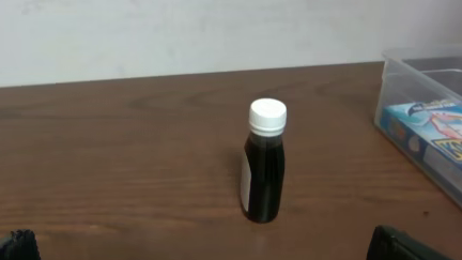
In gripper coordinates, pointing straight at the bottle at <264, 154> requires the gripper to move down.
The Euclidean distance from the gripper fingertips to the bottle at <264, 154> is 201mm.
